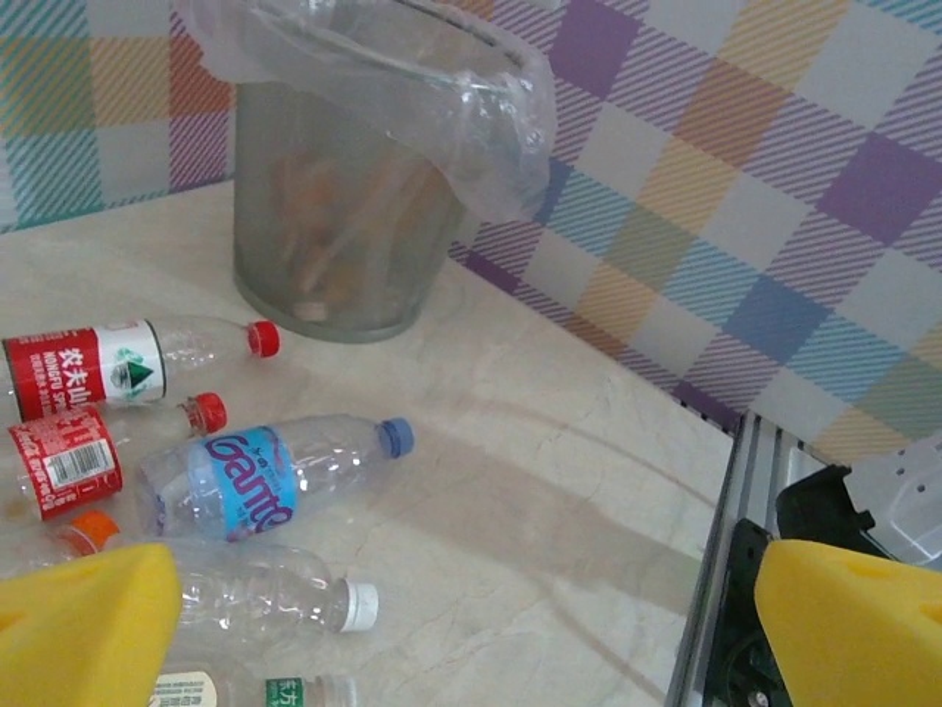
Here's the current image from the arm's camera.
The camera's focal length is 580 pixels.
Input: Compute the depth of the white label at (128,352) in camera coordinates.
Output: 41.5 centimetres
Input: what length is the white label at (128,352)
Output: 5.8 centimetres
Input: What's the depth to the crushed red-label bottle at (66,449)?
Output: 34.4 centimetres
